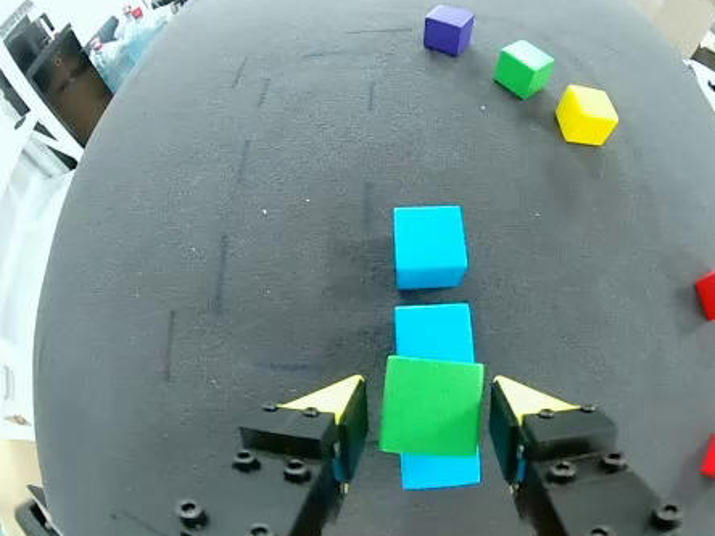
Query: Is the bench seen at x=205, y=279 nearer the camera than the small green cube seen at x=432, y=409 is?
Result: Nope
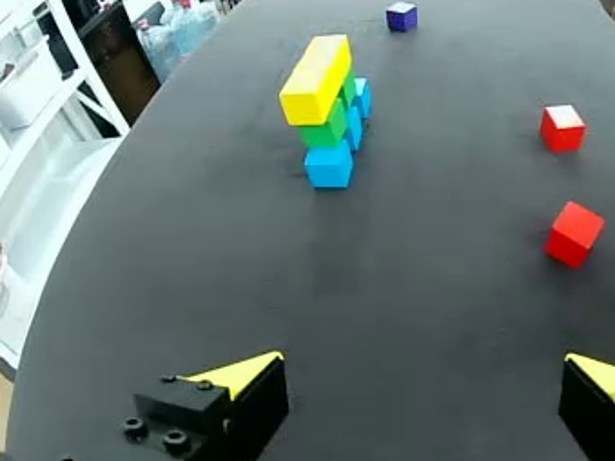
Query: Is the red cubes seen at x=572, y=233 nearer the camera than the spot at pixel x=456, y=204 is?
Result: Yep
